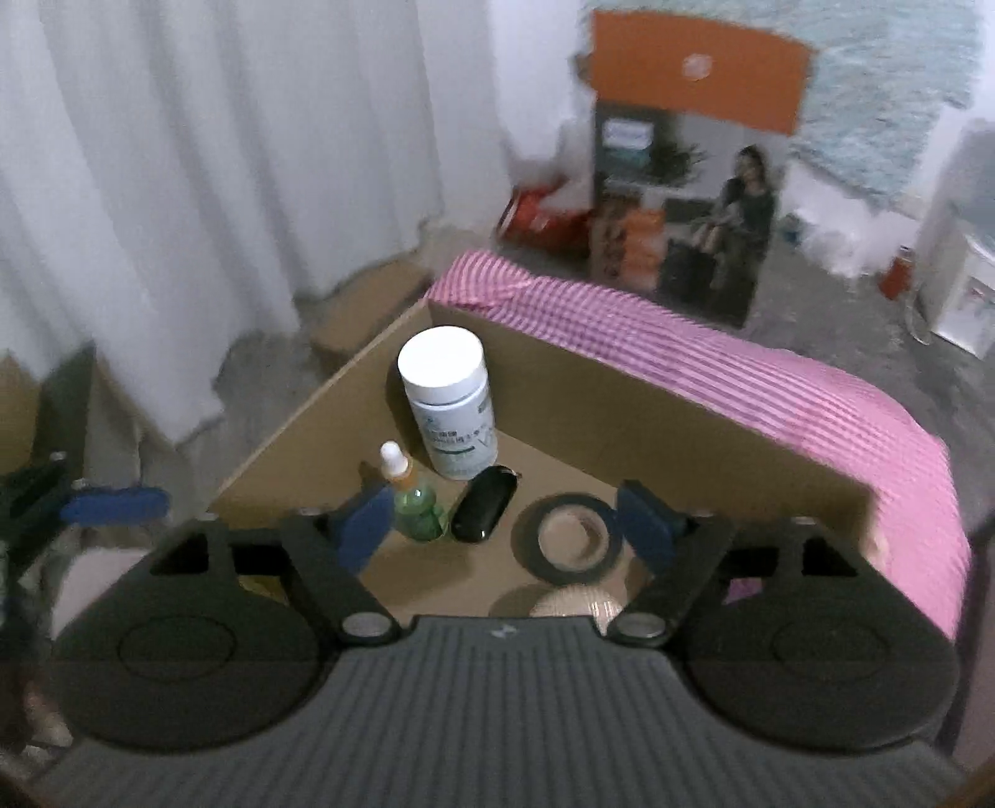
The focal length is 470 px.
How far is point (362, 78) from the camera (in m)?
1.019
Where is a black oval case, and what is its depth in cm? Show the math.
Position in the image: (484, 513)
Edge pixels: (461, 542), (504, 465)
Size in the image = sqrt((504 - 461)^2 + (542 - 465)^2) = 88 px
True size: about 6.7 cm
Distance = focal length * true size / size in the image = 470 * 6.7 / 88 = 35.8 cm
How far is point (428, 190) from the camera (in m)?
1.428
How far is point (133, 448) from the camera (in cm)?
81.8
